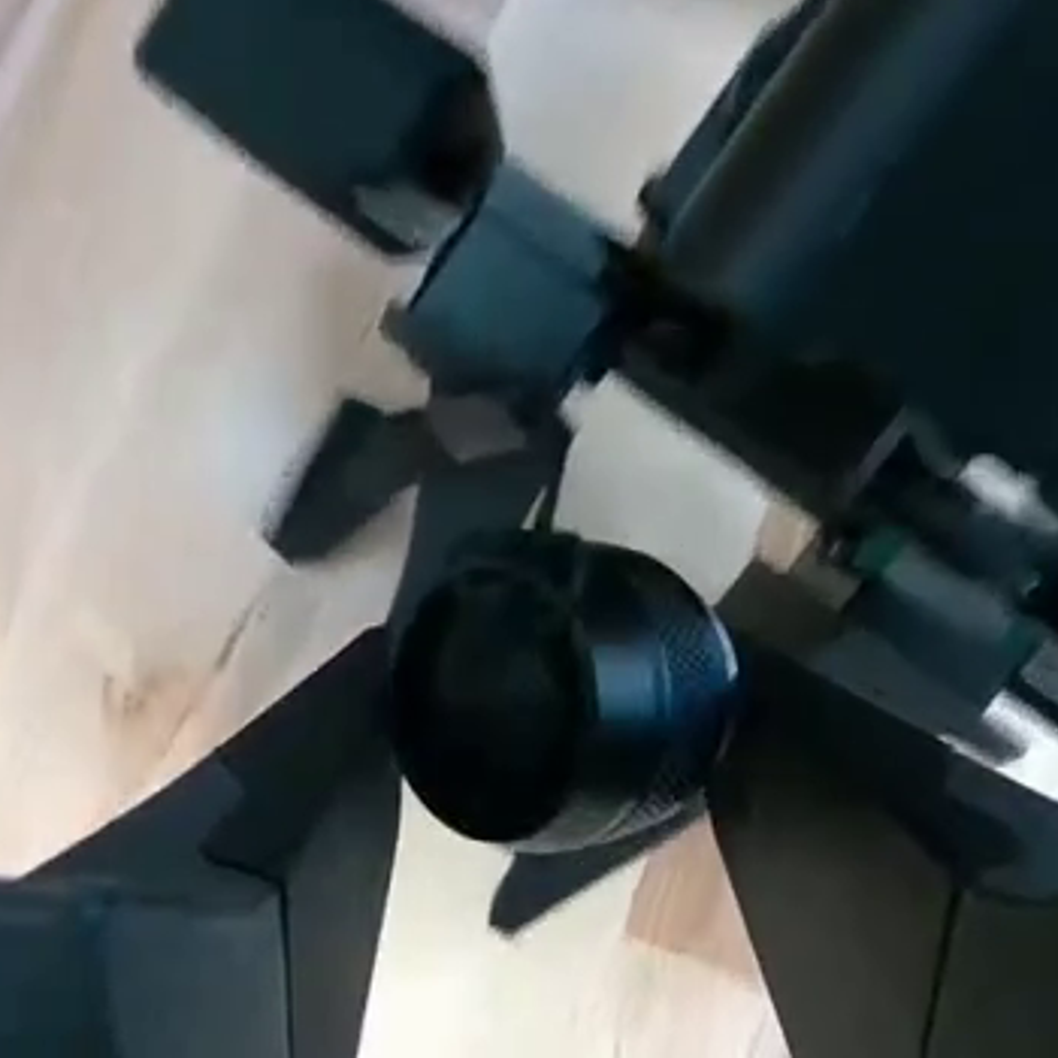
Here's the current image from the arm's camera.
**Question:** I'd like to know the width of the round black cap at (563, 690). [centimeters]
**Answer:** Approximately 3.2 cm.

